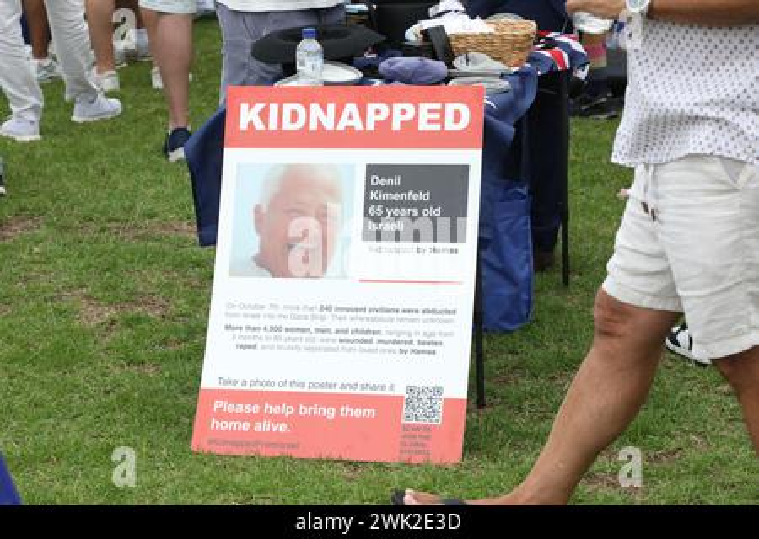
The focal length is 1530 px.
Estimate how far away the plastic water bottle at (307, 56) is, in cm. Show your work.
Edges: (309, 26), (309, 85)
Actual span ≈ 18.5 cm
Span in pixels = 85 − 26 = 59 px
Depth = focal length × actual span ÷ span in pixels = 1530 × 18.5 ÷ 59 = 479.7 cm
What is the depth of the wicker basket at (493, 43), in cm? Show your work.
Edges: (450, 34), (531, 50)
Actual span ≈ 28.1 cm
Span in pixels = √((531 − 450)² + (50 − 34)²) = 83 px
Depth = focal length × actual span ÷ span in pixels = 1530 × 28.1 ÷ 83 = 518.0 cm
